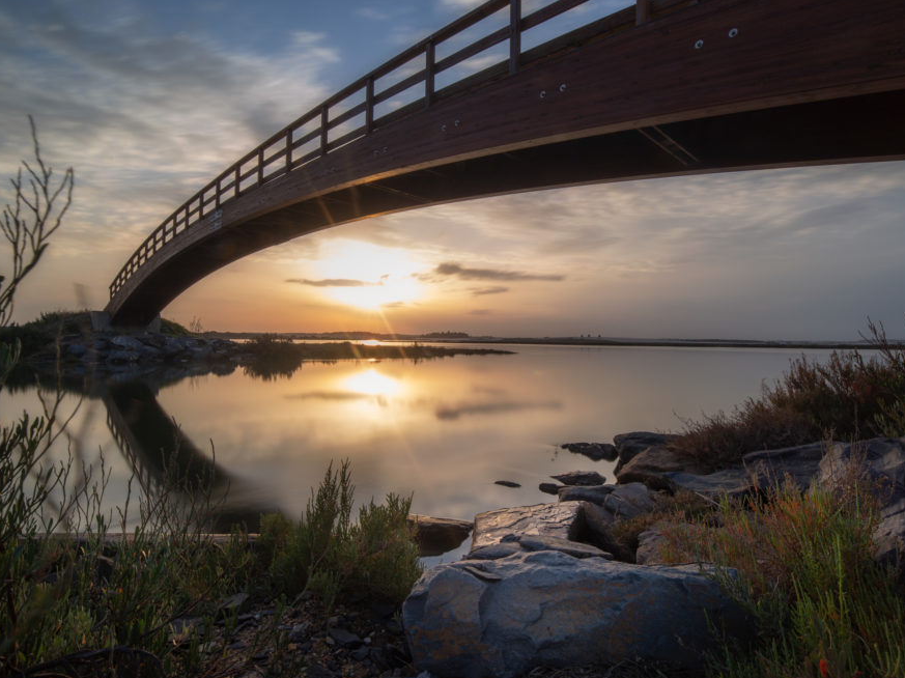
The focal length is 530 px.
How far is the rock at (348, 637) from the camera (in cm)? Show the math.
Opposite edges: (328, 632), (362, 645)
Real size ≈ 22.3 cm
Size in the image = √((362 − 328)² + (645 − 632)²) = 36 px
Distance = focal length × real size / size in the image = 530 × 22.3 / 36 = 328.3 cm
